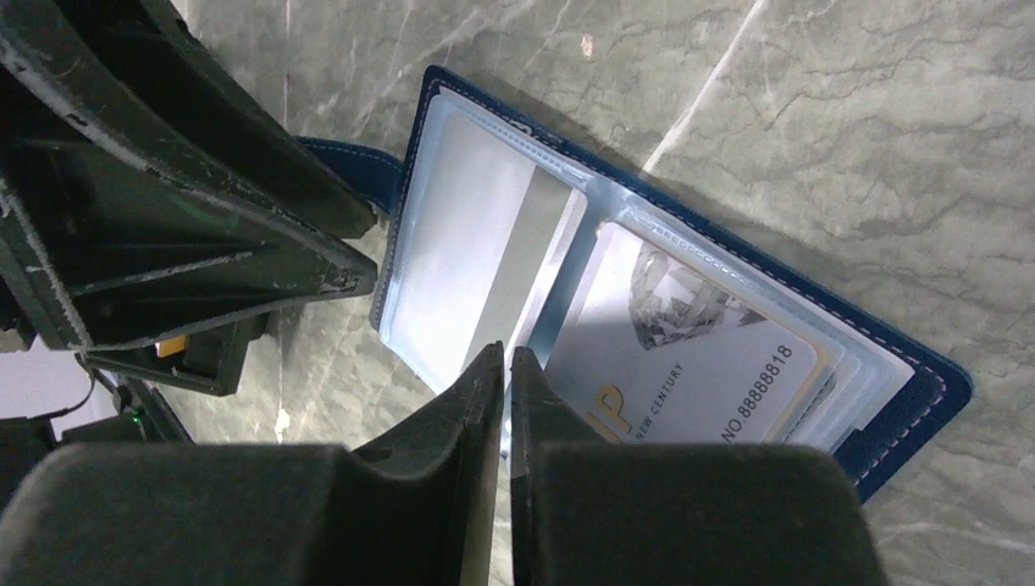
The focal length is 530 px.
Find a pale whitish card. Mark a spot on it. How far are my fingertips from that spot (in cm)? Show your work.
Where the fingertips would meet: at (506, 357), depth ≈ 14.9 cm
Pale whitish card: at (677, 366), depth ≈ 12.0 cm
Ahead = object depth - fingertip depth = 12.0 - 14.9 = -2.9 cm
Right of the fingertips ≈ 4.0 cm
Down from the fingertips ≈ -0.1 cm
Distance = √(ahead² + right² + down²) = √((-2.9)² + 4.0² + (-0.1)²) = 4.9 cm
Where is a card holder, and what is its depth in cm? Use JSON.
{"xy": [447, 316], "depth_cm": 17.2}
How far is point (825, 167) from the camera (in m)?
0.105
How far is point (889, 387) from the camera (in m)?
0.100
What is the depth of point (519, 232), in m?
0.147
